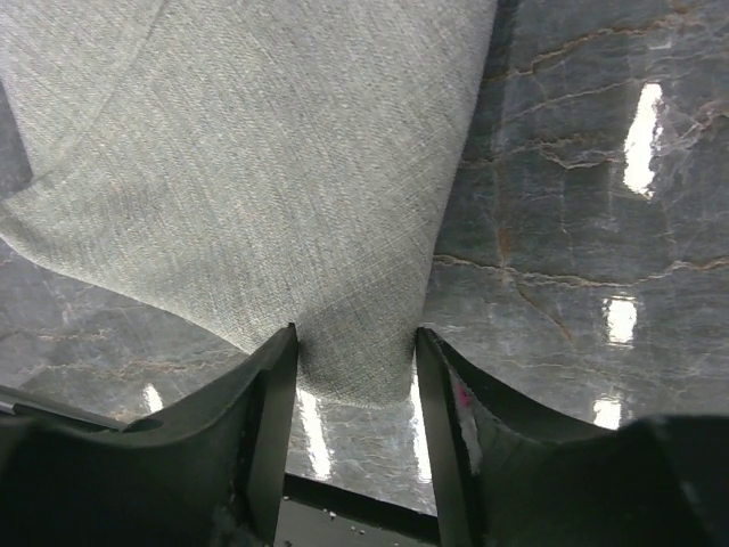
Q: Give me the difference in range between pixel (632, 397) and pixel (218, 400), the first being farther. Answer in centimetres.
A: 6.9 centimetres.
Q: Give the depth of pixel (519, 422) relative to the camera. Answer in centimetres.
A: 7.2 centimetres.
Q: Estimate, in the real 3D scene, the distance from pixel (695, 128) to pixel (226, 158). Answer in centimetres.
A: 14.6 centimetres.
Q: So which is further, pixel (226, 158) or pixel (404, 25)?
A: Pixel (226, 158).
